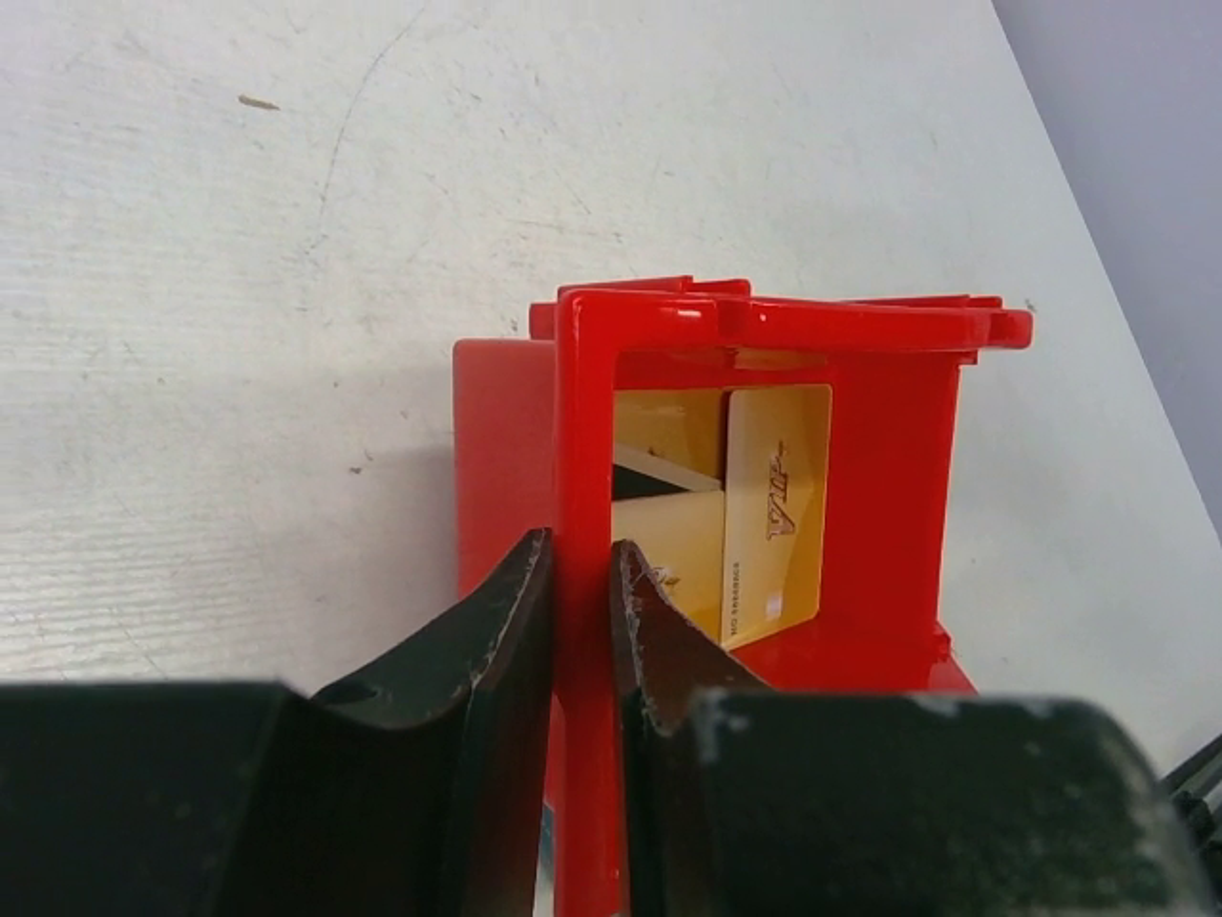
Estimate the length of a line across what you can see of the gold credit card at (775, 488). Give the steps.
Actual span ≈ 8.3 cm
Edge pixels: (771, 632), (779, 388)
Span in the image = √((779 − 771)² + (632 − 388)²) = 244 px
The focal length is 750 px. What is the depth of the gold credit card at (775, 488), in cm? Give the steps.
Depth = focal length × actual span ÷ span in the image = 750 × 8.3 ÷ 244 = 25.5 cm
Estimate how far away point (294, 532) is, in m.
0.215
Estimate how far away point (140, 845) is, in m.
0.030
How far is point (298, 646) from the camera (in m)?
0.205
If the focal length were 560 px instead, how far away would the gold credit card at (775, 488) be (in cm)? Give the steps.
Depth = focal length × actual span ÷ span in the image = 560 × 8.3 ÷ 244 = 19.0 cm
